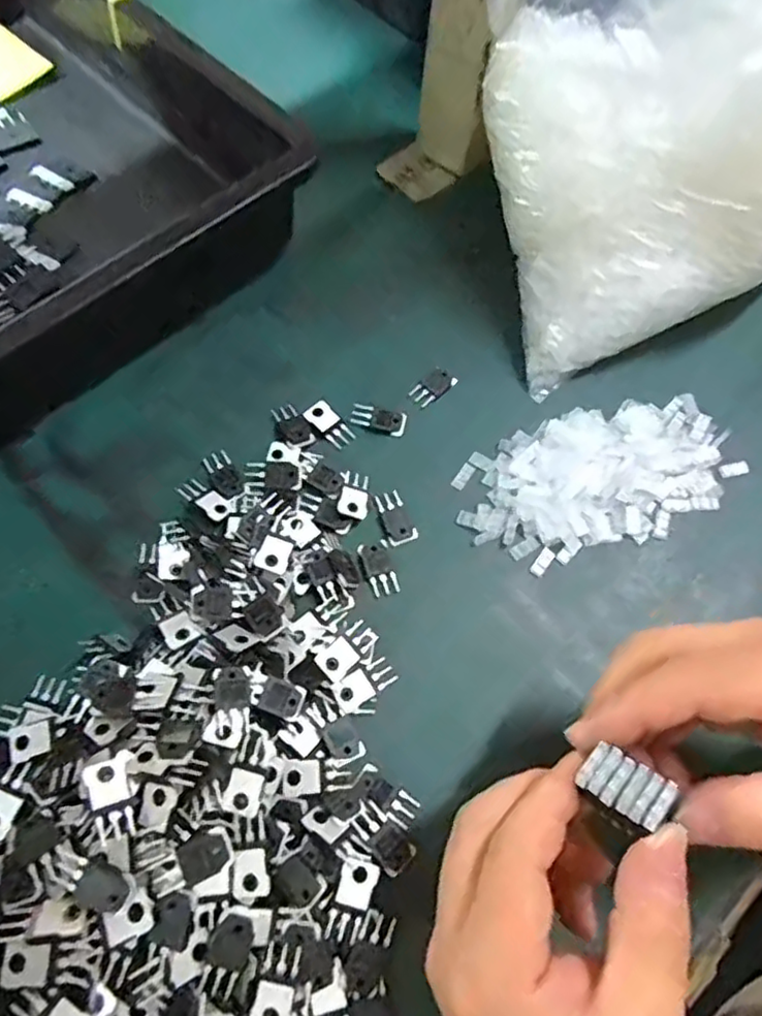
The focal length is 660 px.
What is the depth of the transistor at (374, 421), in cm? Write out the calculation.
Opposite edges: (350, 413), (405, 427)
True span ≈ 3.3 cm
Span in pixels = sqrt((405 - 350)^2 + (427 - 413)^2) = 57 px
Distance = focal length * true span / span in pixels = 660 * 3.3 / 57 = 38.2 cm
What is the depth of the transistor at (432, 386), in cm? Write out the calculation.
Opposite edges: (413, 403), (449, 373)
True span ≈ 2.8 cm
Span in pixels = sqrt((449 - 413)^2 + (403 - 373)^2) = 47 px
Distance = focal length * true span / span in pixels = 660 * 2.8 / 47 = 39.3 cm
